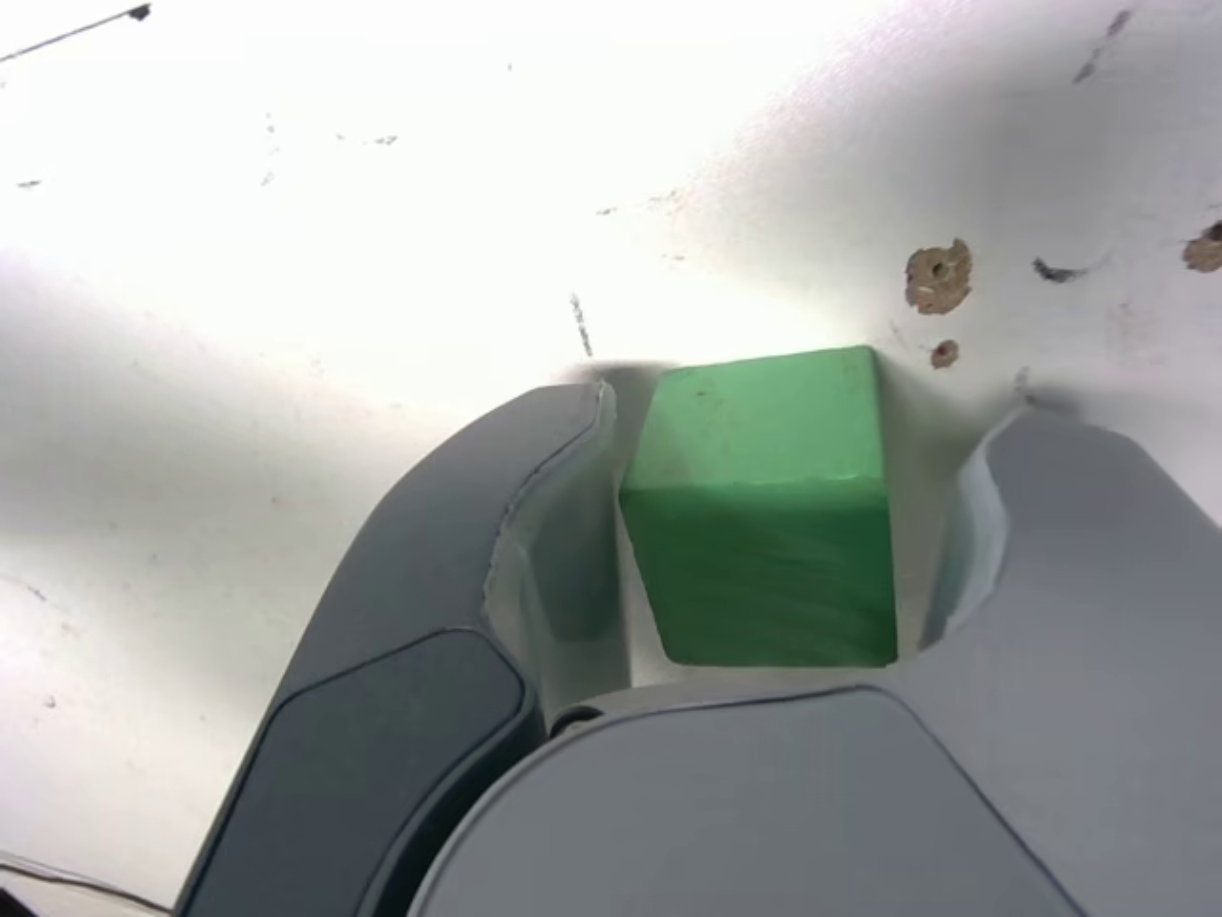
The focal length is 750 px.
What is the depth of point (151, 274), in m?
0.164
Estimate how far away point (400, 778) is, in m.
0.062
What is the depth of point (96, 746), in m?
0.312
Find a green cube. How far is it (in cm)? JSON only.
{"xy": [753, 495], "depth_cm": 11.1}
